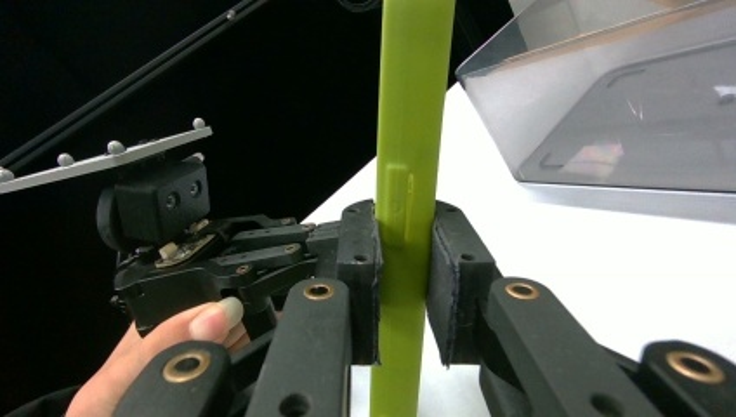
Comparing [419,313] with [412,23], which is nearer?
[412,23]

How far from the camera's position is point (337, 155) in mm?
1390

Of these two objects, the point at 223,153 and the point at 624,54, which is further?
the point at 223,153

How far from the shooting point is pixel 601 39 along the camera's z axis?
0.573 ft

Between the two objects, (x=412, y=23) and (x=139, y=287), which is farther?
(x=139, y=287)

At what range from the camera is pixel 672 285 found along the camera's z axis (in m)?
0.165

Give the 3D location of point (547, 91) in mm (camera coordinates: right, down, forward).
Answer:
(104, -67, 216)

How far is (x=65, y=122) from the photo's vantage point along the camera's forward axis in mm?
969

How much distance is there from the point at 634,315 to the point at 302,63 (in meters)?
1.282

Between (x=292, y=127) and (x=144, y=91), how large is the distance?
0.442 meters

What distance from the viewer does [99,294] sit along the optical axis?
1.024m

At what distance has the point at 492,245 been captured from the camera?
0.258 meters

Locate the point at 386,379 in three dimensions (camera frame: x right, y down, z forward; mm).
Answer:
(6, 54, 119)

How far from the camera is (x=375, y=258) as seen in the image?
0.263 feet

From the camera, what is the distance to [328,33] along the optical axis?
1312mm

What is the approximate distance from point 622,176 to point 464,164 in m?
0.168
